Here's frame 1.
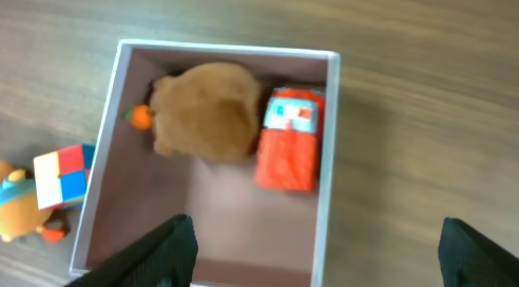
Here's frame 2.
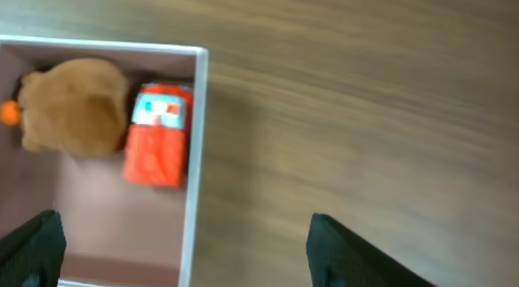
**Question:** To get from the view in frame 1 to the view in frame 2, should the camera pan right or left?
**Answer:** right

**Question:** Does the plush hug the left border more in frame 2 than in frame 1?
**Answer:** yes

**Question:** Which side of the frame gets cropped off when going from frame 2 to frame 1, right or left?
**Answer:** right

